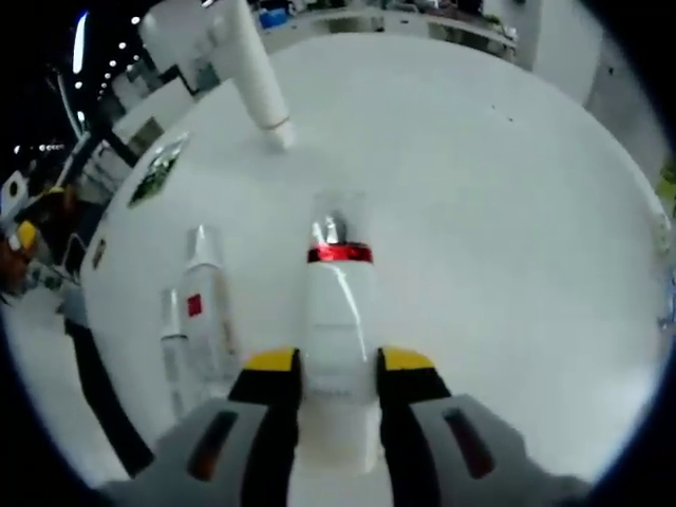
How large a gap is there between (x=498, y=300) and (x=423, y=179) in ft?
0.386

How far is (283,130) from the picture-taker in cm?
20.1

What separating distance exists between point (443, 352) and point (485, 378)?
0.131 ft

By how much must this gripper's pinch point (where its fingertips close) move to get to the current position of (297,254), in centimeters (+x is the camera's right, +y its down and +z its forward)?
(-4.3, -5.3, 3.6)

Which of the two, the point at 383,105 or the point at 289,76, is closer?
the point at 383,105

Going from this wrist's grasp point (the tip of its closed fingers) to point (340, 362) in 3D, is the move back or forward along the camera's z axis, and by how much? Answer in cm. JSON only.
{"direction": "back", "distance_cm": 3.7}

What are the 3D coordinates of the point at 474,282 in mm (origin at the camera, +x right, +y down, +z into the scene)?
(95, 22, 134)

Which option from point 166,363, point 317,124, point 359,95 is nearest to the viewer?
point 166,363

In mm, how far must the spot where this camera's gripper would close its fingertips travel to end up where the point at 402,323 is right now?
31

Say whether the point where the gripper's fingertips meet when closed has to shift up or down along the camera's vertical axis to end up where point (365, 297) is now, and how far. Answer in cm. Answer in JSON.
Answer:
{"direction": "up", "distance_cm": 3.2}

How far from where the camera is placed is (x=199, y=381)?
109 mm

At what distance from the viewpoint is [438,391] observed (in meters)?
0.062

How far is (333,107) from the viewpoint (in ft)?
0.814

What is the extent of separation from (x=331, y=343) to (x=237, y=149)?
0.259m

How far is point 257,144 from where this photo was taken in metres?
0.236

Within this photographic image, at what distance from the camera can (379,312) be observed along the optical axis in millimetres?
137

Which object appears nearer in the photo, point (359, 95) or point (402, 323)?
point (402, 323)

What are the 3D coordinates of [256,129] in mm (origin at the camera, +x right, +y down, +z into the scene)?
(-114, -166, 254)

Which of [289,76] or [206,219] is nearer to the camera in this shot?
[206,219]

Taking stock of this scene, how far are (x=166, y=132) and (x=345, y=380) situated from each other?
636mm

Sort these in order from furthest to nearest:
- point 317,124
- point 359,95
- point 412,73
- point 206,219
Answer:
point 412,73 → point 359,95 → point 317,124 → point 206,219

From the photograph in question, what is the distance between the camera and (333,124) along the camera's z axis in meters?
0.229

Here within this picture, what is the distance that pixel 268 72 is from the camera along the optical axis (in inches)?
5.57

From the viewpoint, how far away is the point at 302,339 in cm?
13.7

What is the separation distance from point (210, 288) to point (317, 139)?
0.182m

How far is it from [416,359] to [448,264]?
0.267 feet

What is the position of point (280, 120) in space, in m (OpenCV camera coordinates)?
(-0.059, -0.131, 0.190)
